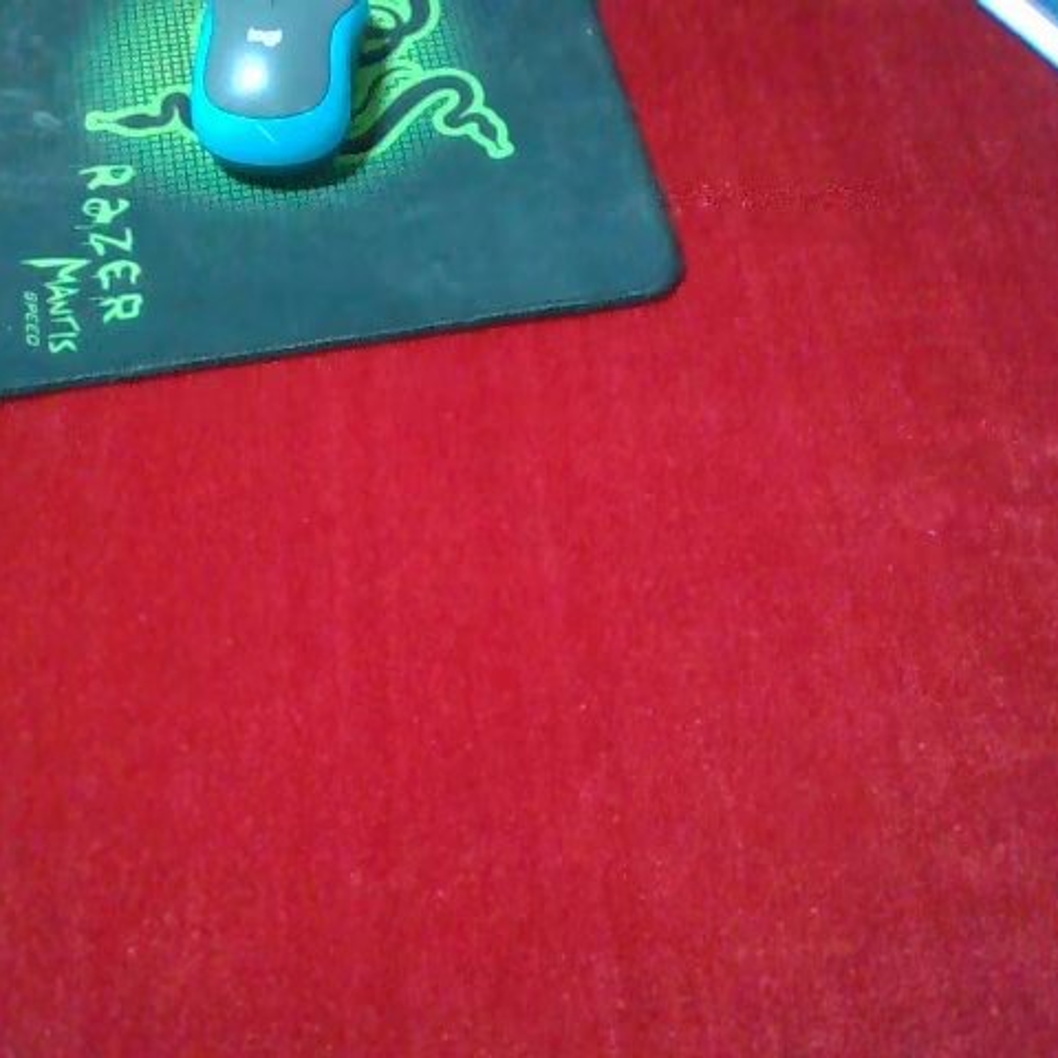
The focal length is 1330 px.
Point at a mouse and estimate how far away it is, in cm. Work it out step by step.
Position in the image: (276, 60)
Edge pixels: (192, 85), (351, 85)
Span in the image = 351 - 192 = 159 px
Physical span ≈ 5.4 cm
Distance = focal length × physical span / span in the image = 1330 × 5.4 / 159 = 45.2 cm
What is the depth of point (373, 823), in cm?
35.6
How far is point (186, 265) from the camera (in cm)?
45.0
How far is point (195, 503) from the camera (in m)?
0.405
